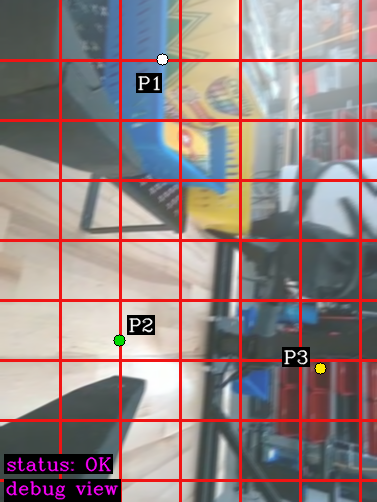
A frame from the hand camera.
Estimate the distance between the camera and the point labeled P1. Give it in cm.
21.1
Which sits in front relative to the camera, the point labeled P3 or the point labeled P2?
point labeled P2
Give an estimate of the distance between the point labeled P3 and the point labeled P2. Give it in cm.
390.9
